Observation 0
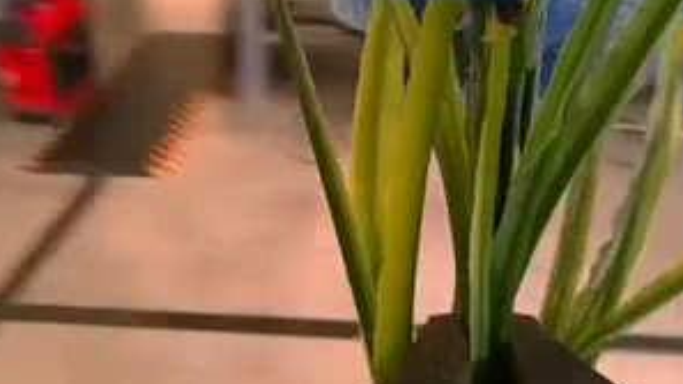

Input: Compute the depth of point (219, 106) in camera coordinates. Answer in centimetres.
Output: 296 cm
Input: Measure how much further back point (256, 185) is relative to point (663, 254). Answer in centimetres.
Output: 33 cm
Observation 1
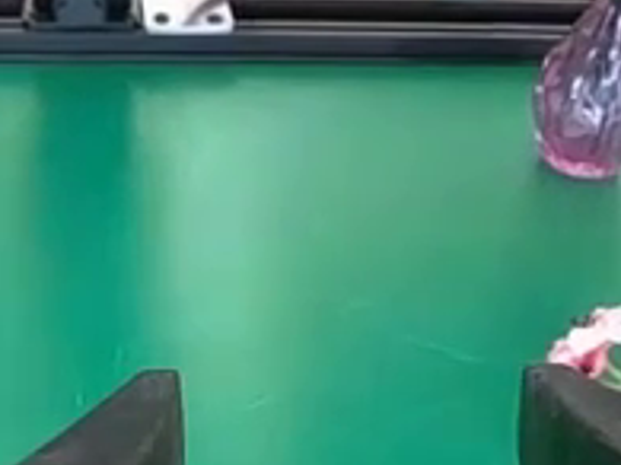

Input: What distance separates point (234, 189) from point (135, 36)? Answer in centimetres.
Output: 14 cm
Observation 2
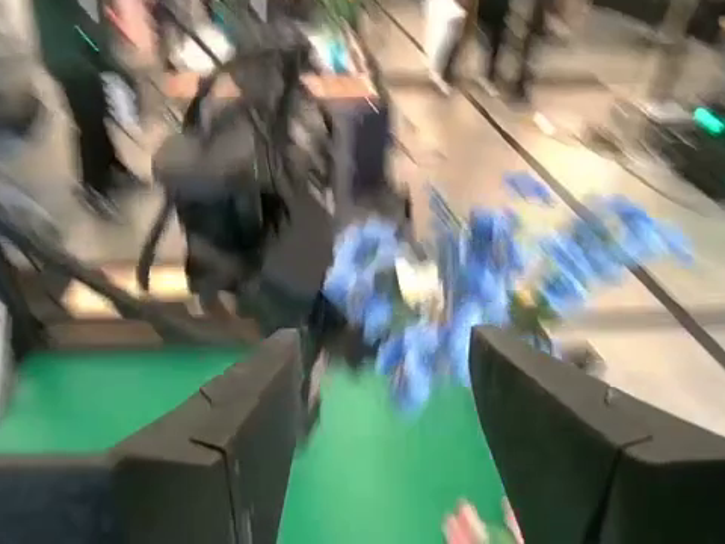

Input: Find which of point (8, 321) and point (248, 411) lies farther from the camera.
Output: point (8, 321)
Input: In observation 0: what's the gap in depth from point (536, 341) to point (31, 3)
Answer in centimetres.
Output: 272 cm
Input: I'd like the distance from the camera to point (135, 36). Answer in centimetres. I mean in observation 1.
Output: 58 cm
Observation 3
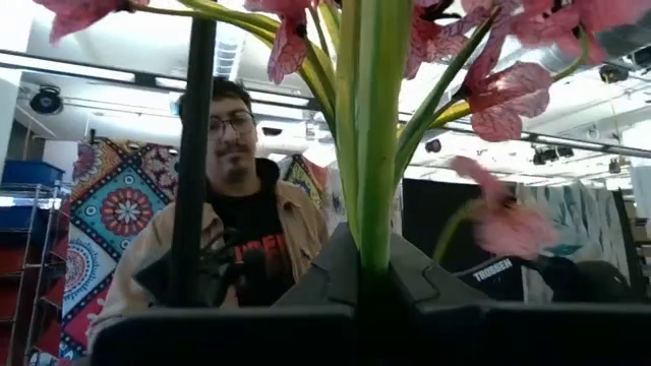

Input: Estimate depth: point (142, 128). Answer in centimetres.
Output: 385 cm
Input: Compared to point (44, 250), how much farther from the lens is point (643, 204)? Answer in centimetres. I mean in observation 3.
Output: 46 cm
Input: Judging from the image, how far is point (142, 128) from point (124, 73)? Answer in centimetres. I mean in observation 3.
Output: 96 cm
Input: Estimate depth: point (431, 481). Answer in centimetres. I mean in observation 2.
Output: 55 cm
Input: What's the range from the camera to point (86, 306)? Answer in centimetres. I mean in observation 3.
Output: 137 cm
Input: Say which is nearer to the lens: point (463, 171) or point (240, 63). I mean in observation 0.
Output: point (463, 171)
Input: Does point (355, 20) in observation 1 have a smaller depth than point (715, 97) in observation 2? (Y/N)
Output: Y
